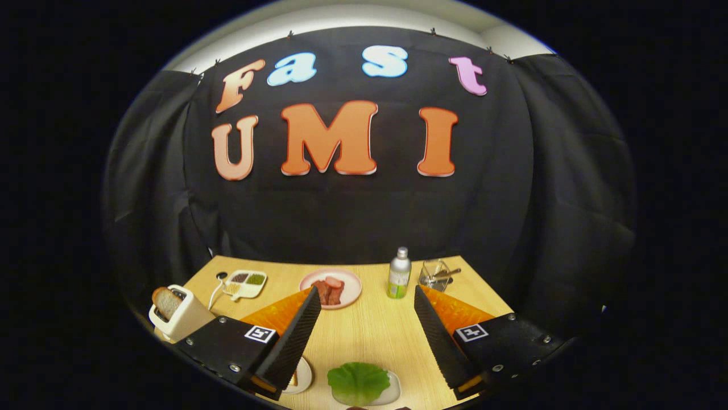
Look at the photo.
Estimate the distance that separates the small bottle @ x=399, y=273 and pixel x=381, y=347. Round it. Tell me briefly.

About 9 inches.

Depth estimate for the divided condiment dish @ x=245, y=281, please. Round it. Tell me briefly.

20 inches.

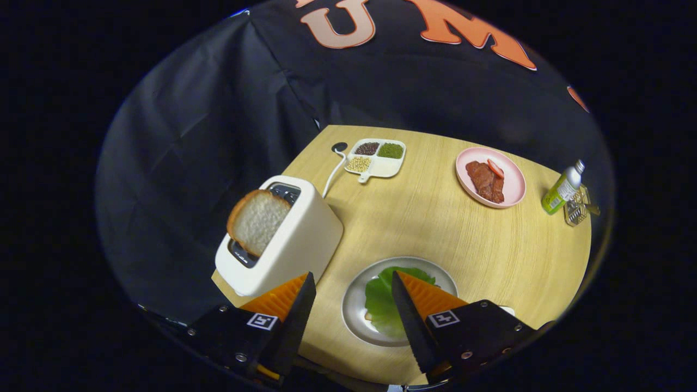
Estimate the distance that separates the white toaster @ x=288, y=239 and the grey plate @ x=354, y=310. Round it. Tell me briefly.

About 7 inches.

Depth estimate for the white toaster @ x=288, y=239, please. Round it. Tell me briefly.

8 inches.

